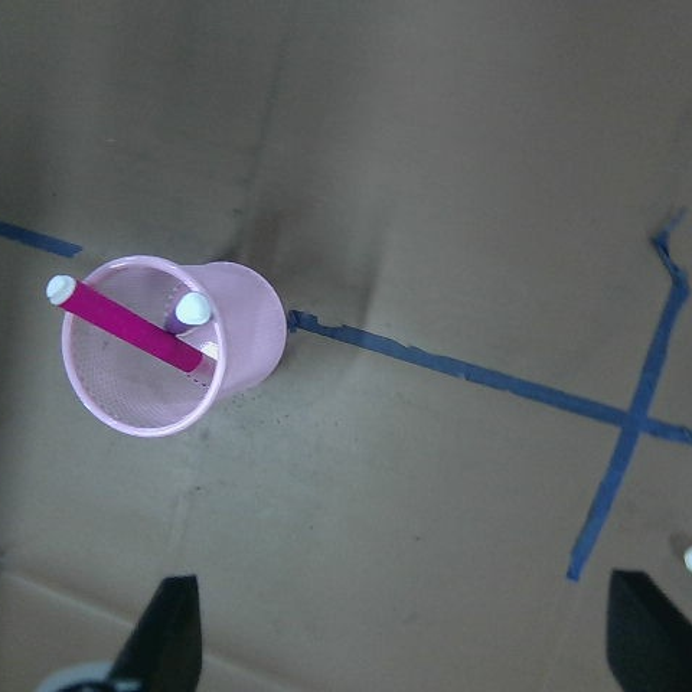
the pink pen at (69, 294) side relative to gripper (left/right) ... left
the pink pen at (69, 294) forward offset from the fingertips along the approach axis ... 15.8 cm
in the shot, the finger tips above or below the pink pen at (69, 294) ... below
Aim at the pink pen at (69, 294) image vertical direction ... up
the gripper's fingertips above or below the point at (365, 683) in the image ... above
